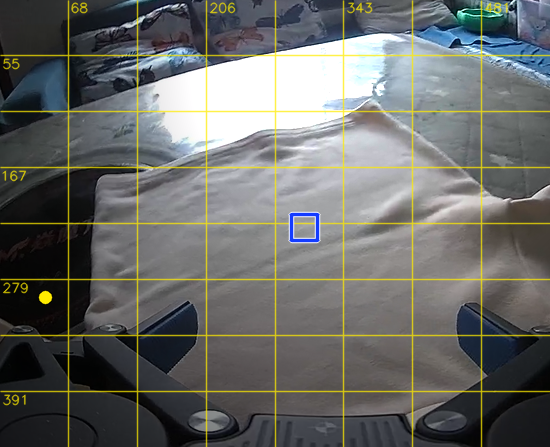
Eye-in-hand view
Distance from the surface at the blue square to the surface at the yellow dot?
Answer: 194 millimeters
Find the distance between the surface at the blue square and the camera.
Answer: 266 millimeters
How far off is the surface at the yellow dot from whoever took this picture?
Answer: 256 millimeters
